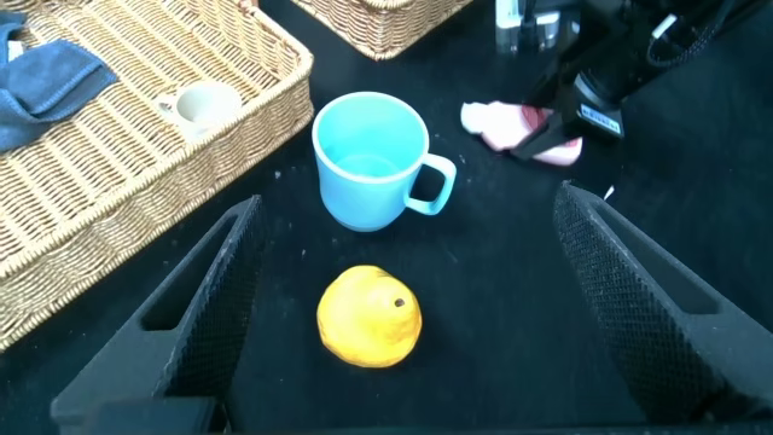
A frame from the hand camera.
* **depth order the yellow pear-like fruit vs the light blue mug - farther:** the light blue mug
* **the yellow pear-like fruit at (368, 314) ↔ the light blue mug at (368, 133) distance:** 0.15 meters
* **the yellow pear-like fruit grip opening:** 0.07 meters
